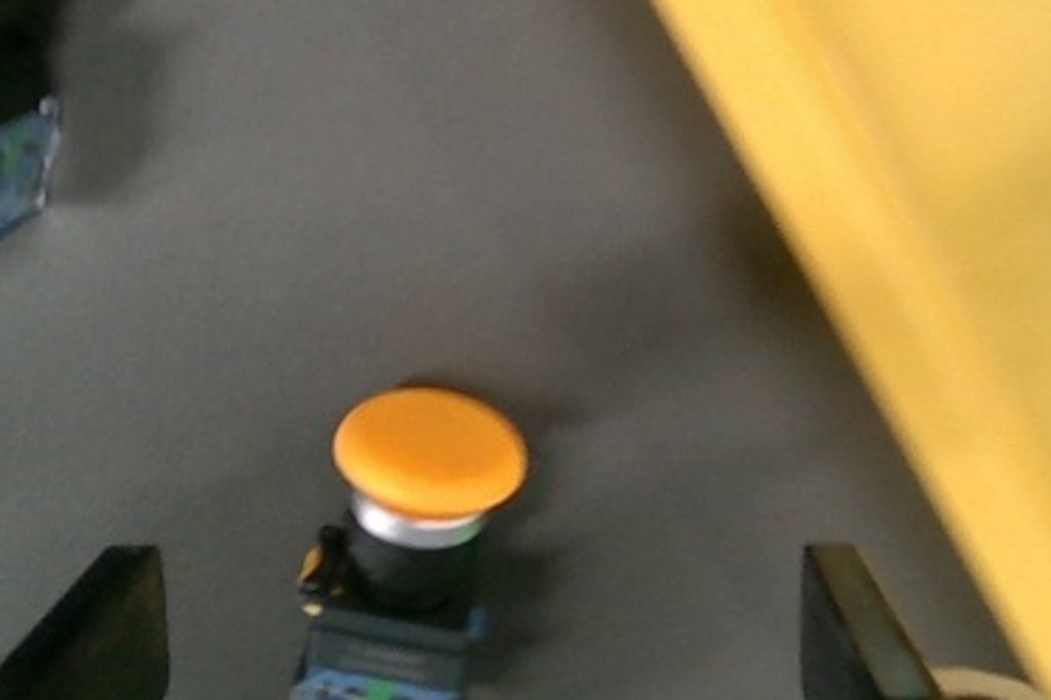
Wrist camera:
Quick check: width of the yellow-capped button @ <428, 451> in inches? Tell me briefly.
The real-world width of the yellow-capped button @ <428, 451> is close to 1.6in.
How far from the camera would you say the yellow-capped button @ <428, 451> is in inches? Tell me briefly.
The camera is separated from the yellow-capped button @ <428, 451> by 8.9in.
